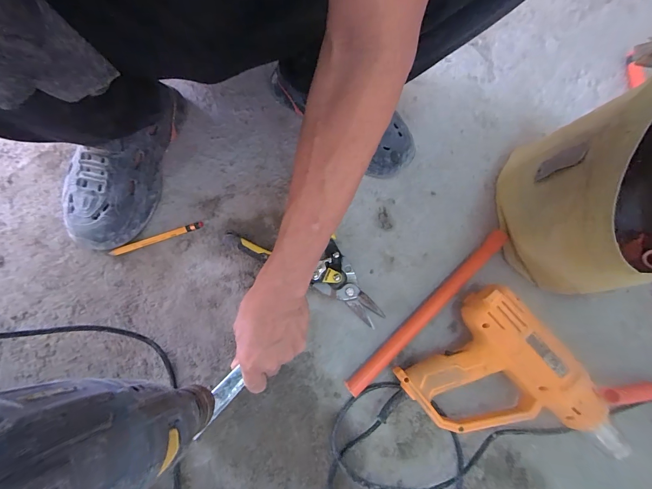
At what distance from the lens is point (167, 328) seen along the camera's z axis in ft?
1.339

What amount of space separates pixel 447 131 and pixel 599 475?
20.95 inches

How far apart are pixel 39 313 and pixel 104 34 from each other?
0.359m

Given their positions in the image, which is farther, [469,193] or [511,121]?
[511,121]

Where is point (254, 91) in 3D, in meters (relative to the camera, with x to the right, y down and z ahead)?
(-0.122, -0.262, 0.518)

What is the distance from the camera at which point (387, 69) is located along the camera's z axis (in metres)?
0.213

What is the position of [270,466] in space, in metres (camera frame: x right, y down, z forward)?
(-0.068, 0.272, 0.371)

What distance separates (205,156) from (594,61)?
2.494 ft

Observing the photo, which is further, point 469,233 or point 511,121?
point 511,121

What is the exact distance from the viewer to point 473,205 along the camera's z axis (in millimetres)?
478

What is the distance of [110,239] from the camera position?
0.411m

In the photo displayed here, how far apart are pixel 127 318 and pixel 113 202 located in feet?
0.517

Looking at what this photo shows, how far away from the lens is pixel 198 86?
1.690 ft

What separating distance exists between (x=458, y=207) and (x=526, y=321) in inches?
7.49

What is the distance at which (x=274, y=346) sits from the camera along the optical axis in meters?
0.331

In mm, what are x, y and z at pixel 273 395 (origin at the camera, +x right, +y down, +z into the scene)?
(-68, 196, 392)

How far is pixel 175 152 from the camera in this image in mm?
475

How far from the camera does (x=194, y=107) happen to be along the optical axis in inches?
19.94

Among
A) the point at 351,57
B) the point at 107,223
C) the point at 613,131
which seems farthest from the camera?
the point at 107,223

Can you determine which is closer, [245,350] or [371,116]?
[371,116]

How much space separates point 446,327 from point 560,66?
552 mm

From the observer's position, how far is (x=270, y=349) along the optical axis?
330mm

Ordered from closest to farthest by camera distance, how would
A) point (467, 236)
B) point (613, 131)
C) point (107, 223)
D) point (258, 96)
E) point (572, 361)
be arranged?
point (613, 131) < point (572, 361) < point (107, 223) < point (467, 236) < point (258, 96)
